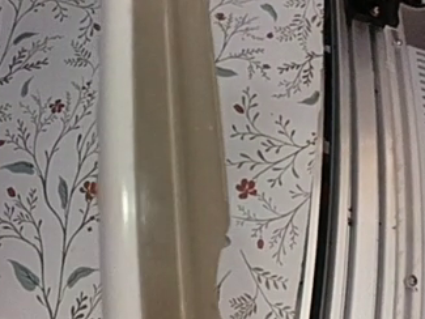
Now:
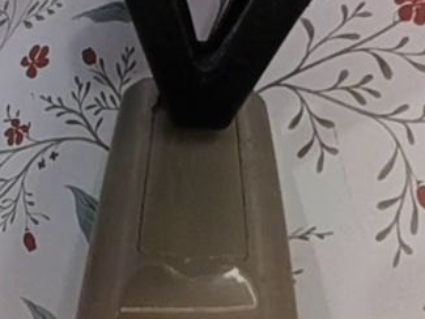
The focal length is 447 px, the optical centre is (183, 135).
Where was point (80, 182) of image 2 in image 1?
[15, 258]
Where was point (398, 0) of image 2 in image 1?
hidden
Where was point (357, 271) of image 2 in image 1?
hidden
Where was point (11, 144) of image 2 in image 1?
out of view
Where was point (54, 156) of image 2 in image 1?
out of view
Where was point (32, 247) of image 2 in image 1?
out of view
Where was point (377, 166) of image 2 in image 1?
hidden
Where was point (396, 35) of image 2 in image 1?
hidden
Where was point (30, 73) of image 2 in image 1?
out of view
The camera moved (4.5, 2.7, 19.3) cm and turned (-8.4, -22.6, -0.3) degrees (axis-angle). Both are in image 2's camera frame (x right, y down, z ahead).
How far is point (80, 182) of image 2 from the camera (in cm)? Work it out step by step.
In image 1: (15, 258)
Lens distortion: too large to triangulate
Estimated depth ≈ 17.0 cm
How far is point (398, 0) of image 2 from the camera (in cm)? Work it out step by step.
In image 1: hidden, so can't triangulate
Estimated depth ≈ 16.1 cm
